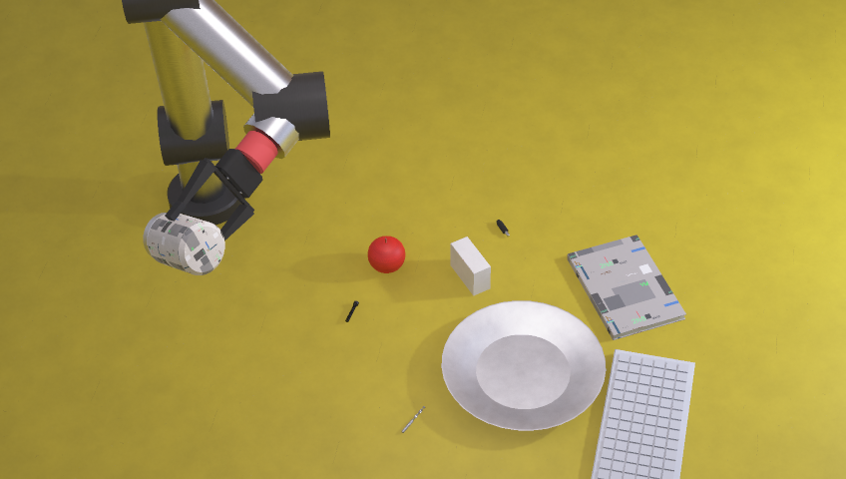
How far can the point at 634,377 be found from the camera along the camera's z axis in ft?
7.41

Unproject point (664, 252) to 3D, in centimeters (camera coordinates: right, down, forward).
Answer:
(42.0, 2.3, 246.1)

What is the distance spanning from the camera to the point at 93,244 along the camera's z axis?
98.40 inches

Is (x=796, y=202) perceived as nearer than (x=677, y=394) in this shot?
No

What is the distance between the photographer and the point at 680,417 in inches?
86.73

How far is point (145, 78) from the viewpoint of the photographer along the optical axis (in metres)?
2.80

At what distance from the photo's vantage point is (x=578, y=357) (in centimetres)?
229.7

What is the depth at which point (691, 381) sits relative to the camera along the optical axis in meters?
2.25

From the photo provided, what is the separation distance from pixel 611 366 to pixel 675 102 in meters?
0.66

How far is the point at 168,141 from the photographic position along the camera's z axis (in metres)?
2.39

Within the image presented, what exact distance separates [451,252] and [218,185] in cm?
43.4

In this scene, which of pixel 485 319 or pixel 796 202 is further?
pixel 796 202

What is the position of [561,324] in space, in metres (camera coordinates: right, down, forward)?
(0.228, 0.140, 2.335)

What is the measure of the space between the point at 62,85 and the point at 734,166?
4.290ft

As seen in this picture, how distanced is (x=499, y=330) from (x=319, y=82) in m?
0.52

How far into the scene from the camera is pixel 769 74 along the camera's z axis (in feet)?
9.11
